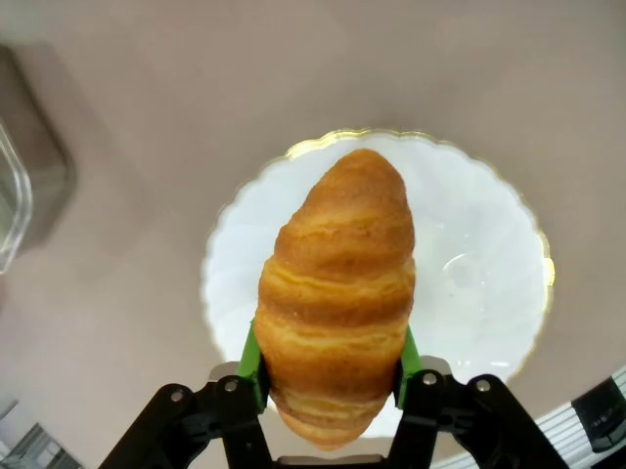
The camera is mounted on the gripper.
As the crow flies, the plate near column 479, row 273 to point column 186, row 102 is 198mm.
The plate near column 479, row 273 is more remote from the camera than the bread near column 336, row 282 by 84mm.
In this photo, of point column 51, row 111 and point column 101, row 304, the more distant one is point column 101, row 304.
The image puts point column 376, row 65 at a depth of 164mm.
